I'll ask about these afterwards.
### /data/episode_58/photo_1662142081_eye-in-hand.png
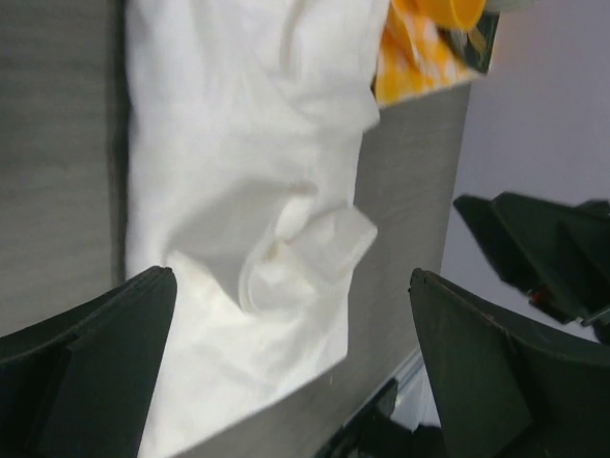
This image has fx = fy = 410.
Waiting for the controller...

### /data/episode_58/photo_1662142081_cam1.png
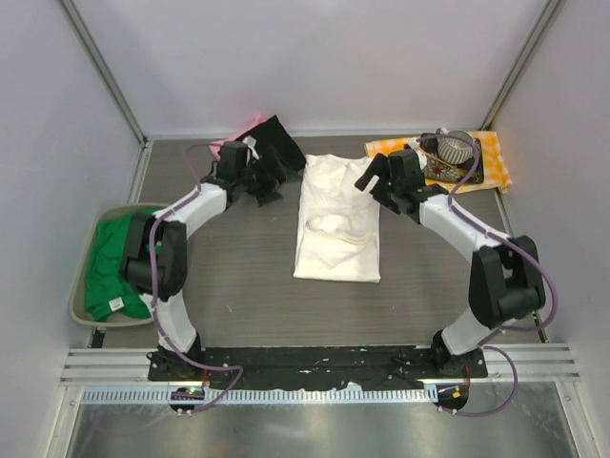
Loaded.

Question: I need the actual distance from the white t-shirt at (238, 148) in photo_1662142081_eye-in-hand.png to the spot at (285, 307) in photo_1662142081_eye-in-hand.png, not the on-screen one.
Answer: 12.9 centimetres.

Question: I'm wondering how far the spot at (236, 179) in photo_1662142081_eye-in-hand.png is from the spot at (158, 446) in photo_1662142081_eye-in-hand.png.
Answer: 18.6 centimetres.

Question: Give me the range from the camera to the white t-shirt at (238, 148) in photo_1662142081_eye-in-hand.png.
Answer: 26.4 centimetres.

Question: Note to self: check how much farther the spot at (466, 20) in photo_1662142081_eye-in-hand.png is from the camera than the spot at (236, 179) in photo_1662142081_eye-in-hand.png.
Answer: 15.4 centimetres.

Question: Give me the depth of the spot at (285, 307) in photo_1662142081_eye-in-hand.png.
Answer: 31.9 centimetres.

